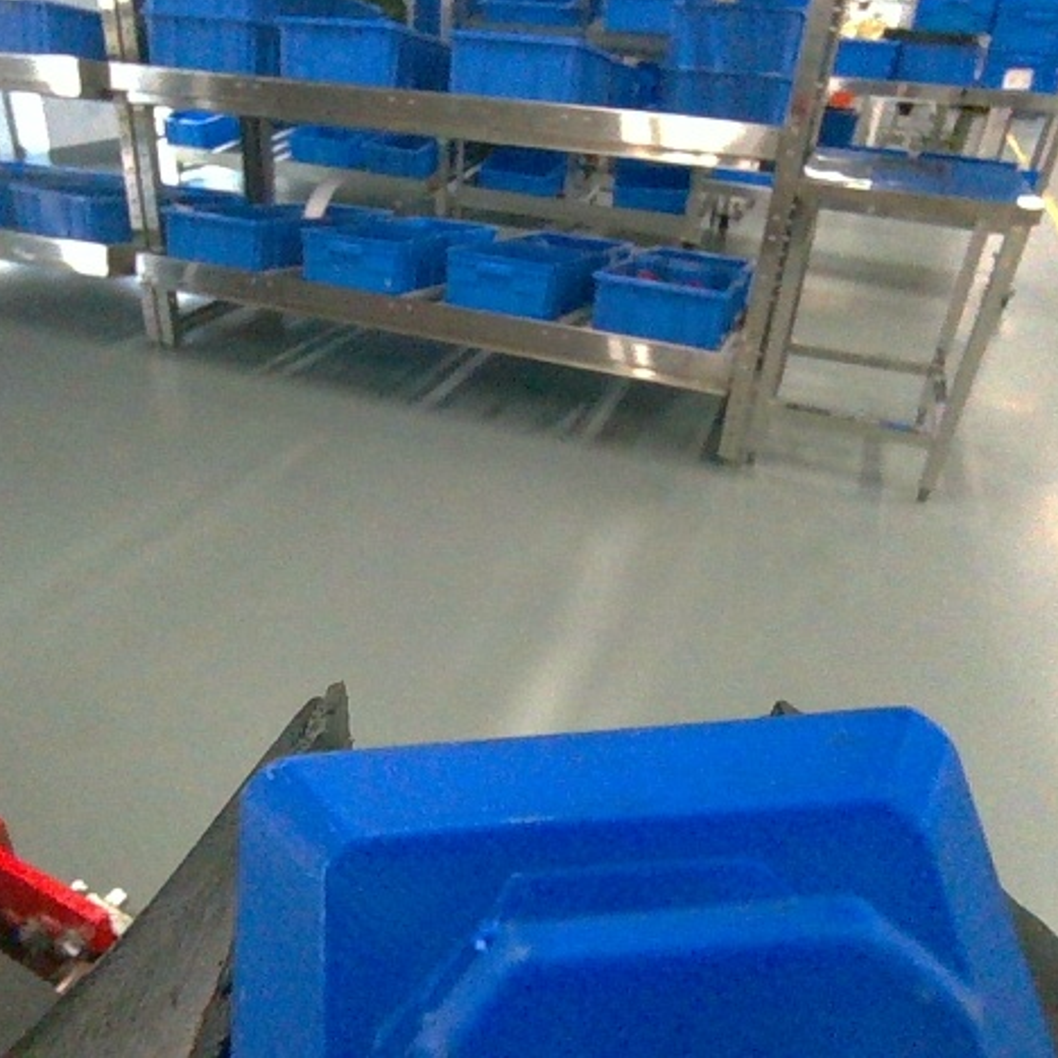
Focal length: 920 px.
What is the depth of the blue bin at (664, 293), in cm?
252.2
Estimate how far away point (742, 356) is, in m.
2.465
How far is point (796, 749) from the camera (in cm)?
6.4
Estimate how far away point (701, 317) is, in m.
2.367
